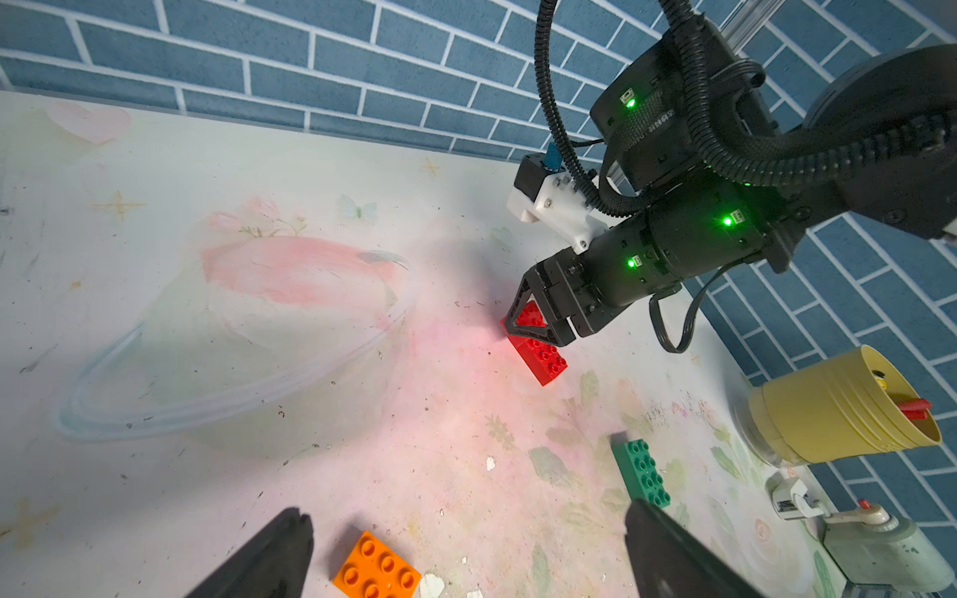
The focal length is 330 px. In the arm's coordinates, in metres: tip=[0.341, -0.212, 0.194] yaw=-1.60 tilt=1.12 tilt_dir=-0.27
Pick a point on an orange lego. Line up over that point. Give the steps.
Orange lego: pixel (374, 574)
Spot straight below the gripper: (358, 540)
Offset right in the image ≈ 0.012 m
Offset up in the image ≈ -0.017 m
Image right, in the arm's axes = (cos(yaw), sin(yaw)) = (cos(-1.60), sin(-1.60)) = (-0.029, -1.000)
Image up, in the arm's axes = (-sin(yaw), cos(yaw)) = (1.000, -0.029)
Move = offset right × image right + offset up × image up = 0.012 × (-0.029, -1.000) + (-0.017) × (1.000, -0.029) = (-0.017, -0.012) m
Goal = tip + move = (0.341, -0.212) + (-0.017, -0.012) = (0.324, -0.224) m
Distance to move = √((-0.017)² + (-0.012)²) = 0.021 m
Lined up already (within 0.02 m)? 0.021 ≥ 0.02, so no
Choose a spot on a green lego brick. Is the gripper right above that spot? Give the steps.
Green lego brick: pixel (636, 464)
Spot straight below the gripper: (358, 540)
Offset right in the image ≈ 0.267 m
Offset up in the image ≈ 0.066 m
Image right, in the arm's axes = (cos(yaw), sin(yaw)) = (cos(-1.60), sin(-1.60)) = (-0.029, -1.000)
Image up, in the arm's axes = (-sin(yaw), cos(yaw)) = (1.000, -0.029)
Move = offset right × image right + offset up × image up = 0.267 × (-0.029, -1.000) + 0.066 × (1.000, -0.029) = (0.058, -0.269) m
Goal = tip + move = (0.341, -0.212) + (0.058, -0.269) = (0.399, -0.481) m
Distance to move = √(0.058² + (-0.269)²) = 0.275 m
Lined up (within 0.02 m)? 0.275 ≥ 0.02, so no
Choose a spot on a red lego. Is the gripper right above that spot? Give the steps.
Red lego: pixel (546, 364)
Spot straight below the gripper: (358, 540)
Offset right in the image ≈ 0.168 m
Offset up in the image ≈ 0.151 m
Image right, in the arm's axes = (cos(yaw), sin(yaw)) = (cos(-1.60), sin(-1.60)) = (-0.029, -1.000)
Image up, in the arm's axes = (-sin(yaw), cos(yaw)) = (1.000, -0.029)
Move = offset right × image right + offset up × image up = 0.168 × (-0.029, -1.000) + 0.151 × (1.000, -0.029) = (0.146, -0.172) m
Goal = tip + move = (0.341, -0.212) + (0.146, -0.172) = (0.487, -0.384) m
Distance to move = √(0.146² + (-0.172)²) = 0.226 m
Lined up (within 0.02 m)? 0.226 ≥ 0.02, so no
